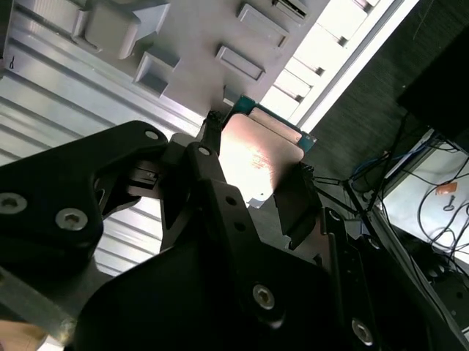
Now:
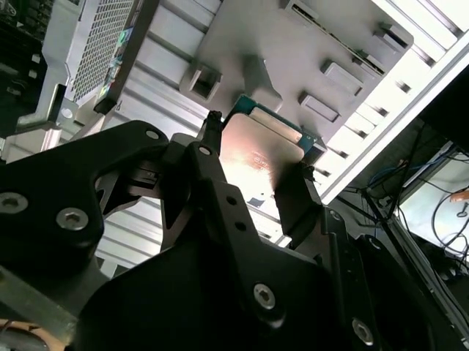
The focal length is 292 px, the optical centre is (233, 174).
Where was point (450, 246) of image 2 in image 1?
[437, 241]
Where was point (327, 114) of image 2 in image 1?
[248, 71]
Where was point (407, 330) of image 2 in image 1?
on the gripper
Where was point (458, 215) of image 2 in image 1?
[444, 209]
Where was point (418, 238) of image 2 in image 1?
[403, 232]
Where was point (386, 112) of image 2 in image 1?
[321, 71]
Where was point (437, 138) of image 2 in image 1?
[422, 128]
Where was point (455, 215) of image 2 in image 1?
[441, 209]
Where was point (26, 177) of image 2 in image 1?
on the gripper
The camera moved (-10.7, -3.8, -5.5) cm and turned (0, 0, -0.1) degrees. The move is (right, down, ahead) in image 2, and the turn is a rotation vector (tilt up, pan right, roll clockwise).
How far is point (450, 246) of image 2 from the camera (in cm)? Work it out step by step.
In image 1: (437, 241)
Lens distortion: small
Corrected for the turn = (437, 241) rotated by (0, 0, 0.1) degrees = (437, 241)
Disparity in x = 437 - 450 = -13 px
Pixels from centre = 437 - 233 = 204 px
Depth = (focal length * move right - pixels from centre * move ahead) / disparity = (292 * (-10.7) - 204 * (-5.5)) / (-13) = (-3124.4 - (-1122)) / (-13) = -2002.4 / (-13) = 154.0 cm
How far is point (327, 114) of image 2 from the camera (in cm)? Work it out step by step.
In image 1: (248, 71)
Lens distortion: small
Corrected for the turn = (248, 71) rotated by (0, 0, 0.1) degrees = (248, 71)
Disparity in x = 248 - 327 = -79 px
Pixels from centre = 248 - 233 = 15 px
Depth = (focal length * move right - pixels from centre * move ahead) / disparity = (292 * (-10.7) - 15 * (-5.5)) / (-79) = (-3124.4 - (-82.5)) / (-79) = -3041.9 / (-79) = 38.5 cm
